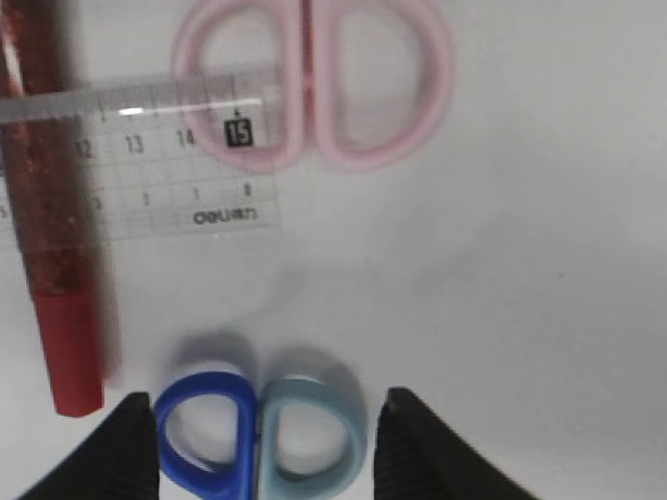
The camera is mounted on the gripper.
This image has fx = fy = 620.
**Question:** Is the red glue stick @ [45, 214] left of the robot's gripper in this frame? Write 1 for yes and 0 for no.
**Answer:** 1

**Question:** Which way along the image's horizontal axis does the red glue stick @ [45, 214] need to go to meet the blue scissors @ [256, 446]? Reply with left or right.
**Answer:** right

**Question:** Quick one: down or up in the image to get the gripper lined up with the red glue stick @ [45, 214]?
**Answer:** up

